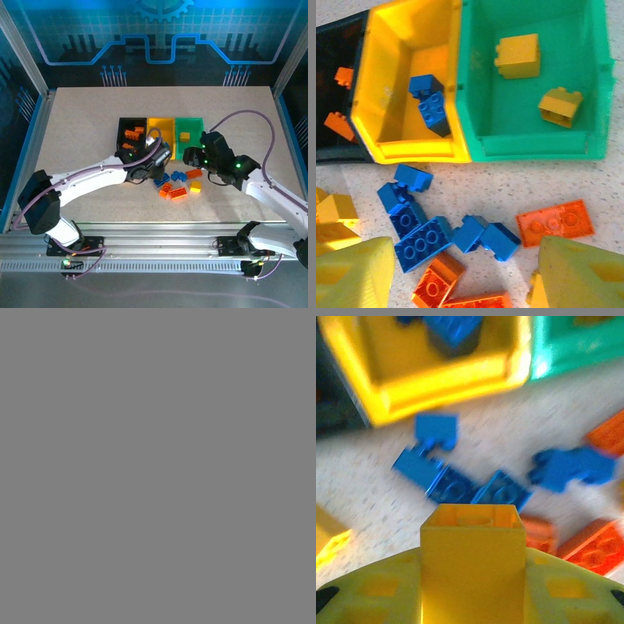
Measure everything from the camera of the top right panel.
Would a move to the left bring the gripper in line with the green bin at pixel 539,148? Write 1 for yes and 0 for no.

0

What forward distance along the tool axis separates the fingertips from the green bin at pixel 539,148 in millimetres? Roughly is fine. Spell it out.

One hundred thirty-seven millimetres.

